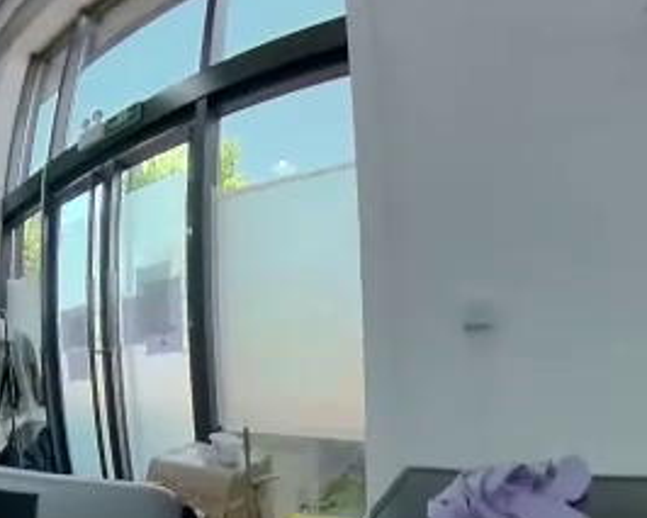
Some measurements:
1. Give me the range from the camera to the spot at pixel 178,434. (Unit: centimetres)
179.5cm
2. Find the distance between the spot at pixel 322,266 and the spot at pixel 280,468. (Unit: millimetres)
960mm
